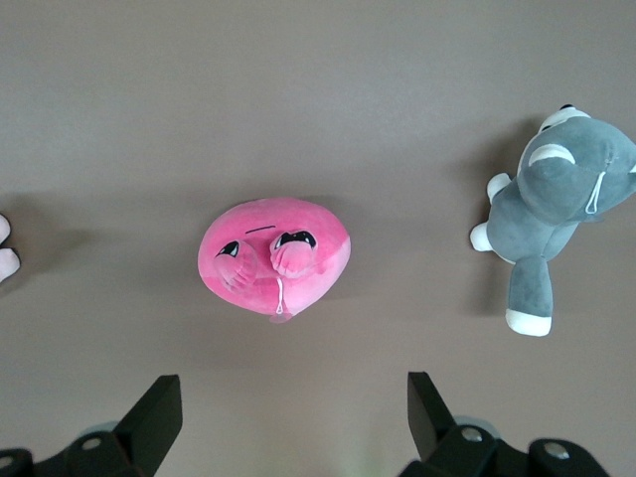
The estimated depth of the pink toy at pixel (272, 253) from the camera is 38.2 centimetres.
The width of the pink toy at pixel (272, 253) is 16.2 centimetres.
